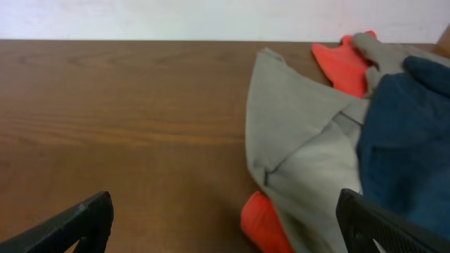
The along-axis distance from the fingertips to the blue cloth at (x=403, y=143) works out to 18.2 centimetres.
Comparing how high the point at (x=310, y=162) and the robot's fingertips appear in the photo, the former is higher.
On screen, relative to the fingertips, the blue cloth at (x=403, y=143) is higher.
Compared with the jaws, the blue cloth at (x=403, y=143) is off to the right.
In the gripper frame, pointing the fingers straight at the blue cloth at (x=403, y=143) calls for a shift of 22.9 centimetres right and 6.9 centimetres down.
